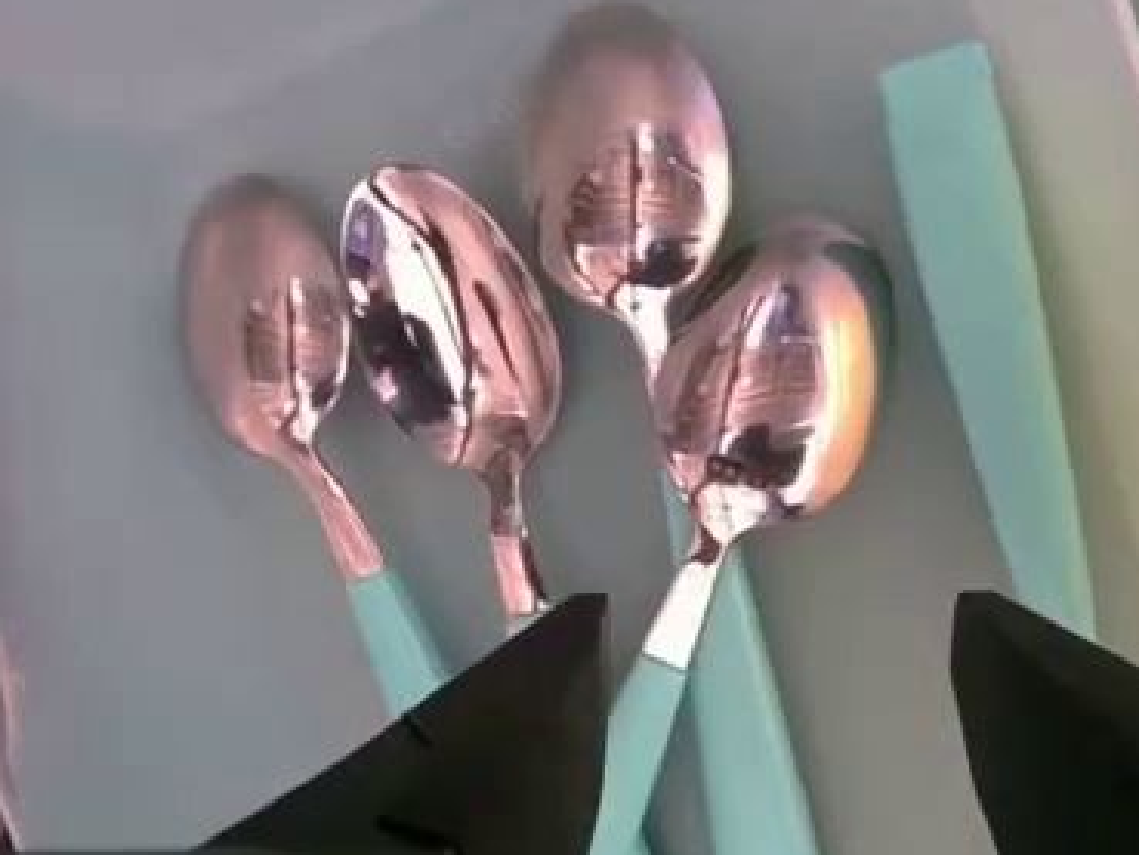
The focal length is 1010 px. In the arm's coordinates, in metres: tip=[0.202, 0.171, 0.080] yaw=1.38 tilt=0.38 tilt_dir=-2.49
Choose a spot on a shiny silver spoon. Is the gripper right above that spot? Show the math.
Shiny silver spoon: at (260, 279)
Going straight down, the gripper lands at: (886, 543)
Error right in the picture ~ -0.118 m
Error up in the picture ~ 0.047 m
Picture right, in the arm's axes = (cos(yaw), sin(yaw)) = (cos(1.38), sin(1.38)) = (0.190, 0.982)
Picture up, in the arm's axes = (-sin(yaw), cos(yaw)) = (-0.982, 0.190)
Move = error right * picture right + error up * picture up = -0.118 * (0.190, 0.982) + 0.047 * (-0.982, 0.190) = (-0.069, -0.107) m
New position = tip + move = (0.202, 0.171) + (-0.069, -0.107) = (0.133, 0.064) m
Length of the move = sqrt((-0.069)**2 + (-0.107)**2) = 0.127 m
Lined up (within 0.02 m)? 0.127 >= 0.02, so no
